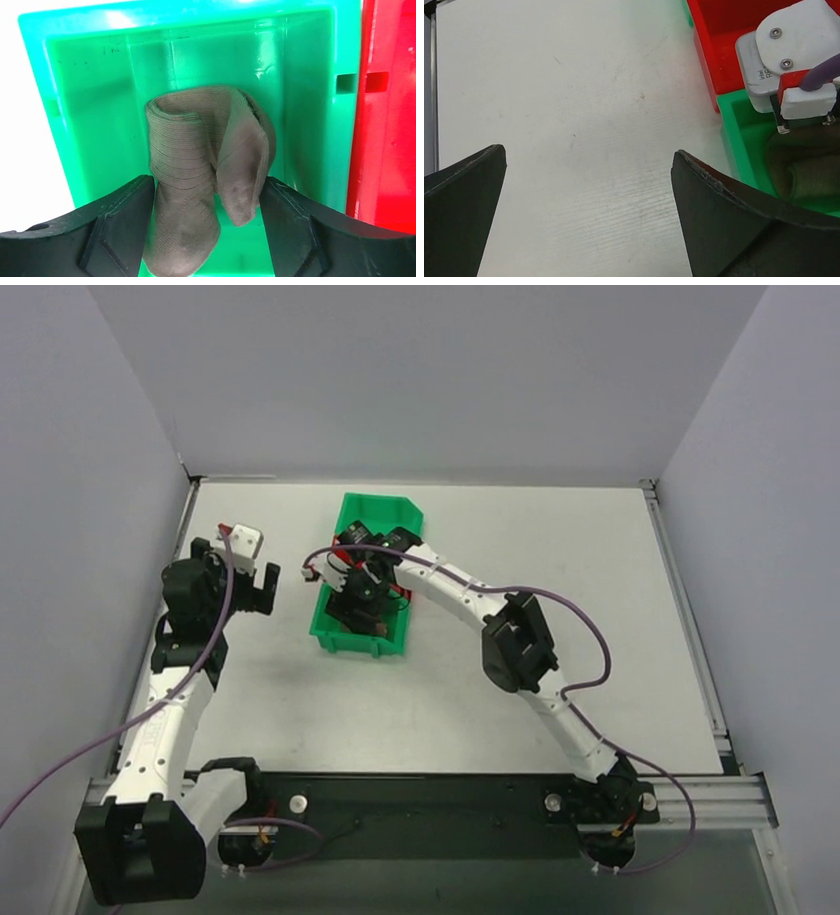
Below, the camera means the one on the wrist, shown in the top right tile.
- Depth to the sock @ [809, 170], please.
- 272 mm.
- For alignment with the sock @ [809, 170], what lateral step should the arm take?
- Right: 195 mm.
